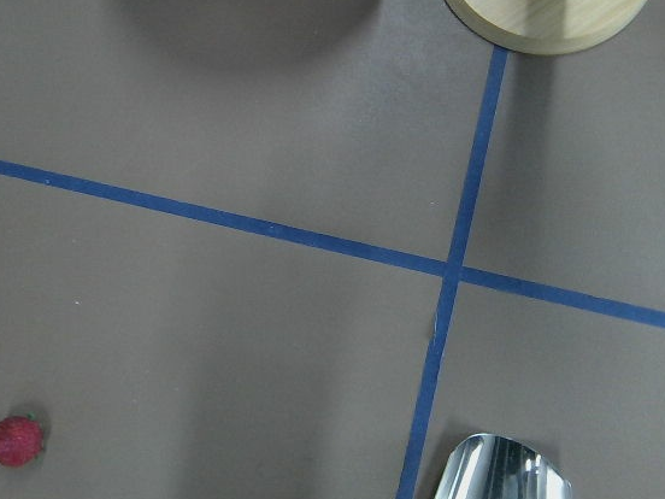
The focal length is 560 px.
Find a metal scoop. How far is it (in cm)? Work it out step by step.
Location: (499, 483)
Edges: (441, 480), (565, 480)
Size in the image = 565 − 441 = 124 px
True size ≈ 7.2 cm
Depth = focal length × true size / size in the image = 560 × 7.2 / 124 = 32.5 cm
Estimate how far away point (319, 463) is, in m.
0.35
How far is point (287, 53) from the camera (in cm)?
39.3
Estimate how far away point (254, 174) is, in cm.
38.3
